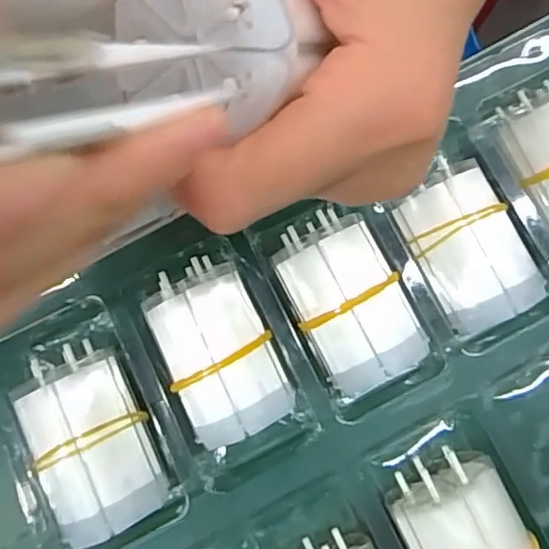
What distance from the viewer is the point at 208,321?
0.220m

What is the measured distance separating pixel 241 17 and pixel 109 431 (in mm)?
160

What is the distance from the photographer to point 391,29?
0.118 metres

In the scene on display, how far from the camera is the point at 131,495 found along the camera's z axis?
8.68 inches

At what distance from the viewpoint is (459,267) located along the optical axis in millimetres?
228

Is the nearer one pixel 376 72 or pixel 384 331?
pixel 376 72

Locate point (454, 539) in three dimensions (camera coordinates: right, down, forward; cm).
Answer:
(5.9, 8.6, 21.5)

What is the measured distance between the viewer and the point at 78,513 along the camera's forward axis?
0.216 meters

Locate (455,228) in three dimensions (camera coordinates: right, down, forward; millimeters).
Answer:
(67, -18, 227)

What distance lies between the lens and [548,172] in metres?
0.234

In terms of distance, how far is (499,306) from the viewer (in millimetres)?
224

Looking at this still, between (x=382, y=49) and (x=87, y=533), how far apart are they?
0.187m

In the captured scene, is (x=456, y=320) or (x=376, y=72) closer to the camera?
(x=376, y=72)

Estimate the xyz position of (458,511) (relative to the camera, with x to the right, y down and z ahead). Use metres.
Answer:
(0.061, 0.077, 0.215)

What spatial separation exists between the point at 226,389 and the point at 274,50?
13.6 centimetres

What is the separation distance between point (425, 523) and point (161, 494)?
9.1 centimetres

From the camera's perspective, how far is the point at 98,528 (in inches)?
8.53

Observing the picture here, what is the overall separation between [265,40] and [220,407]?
0.141 meters

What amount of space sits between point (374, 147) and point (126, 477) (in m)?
0.155

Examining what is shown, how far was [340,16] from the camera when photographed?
12.0 cm
